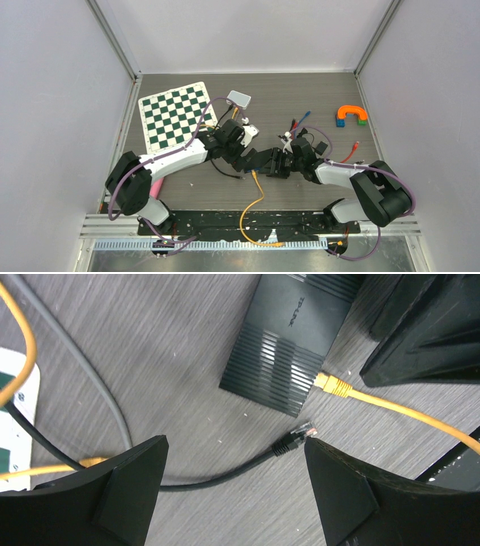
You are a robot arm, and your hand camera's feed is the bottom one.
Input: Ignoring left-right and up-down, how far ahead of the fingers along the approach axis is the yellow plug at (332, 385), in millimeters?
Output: about 60 millimeters
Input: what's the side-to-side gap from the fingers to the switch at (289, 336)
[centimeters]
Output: 3.8 centimeters to the right
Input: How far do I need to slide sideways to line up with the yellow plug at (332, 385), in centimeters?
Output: 7.8 centimeters to the right
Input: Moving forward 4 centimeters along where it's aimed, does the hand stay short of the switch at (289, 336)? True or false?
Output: true
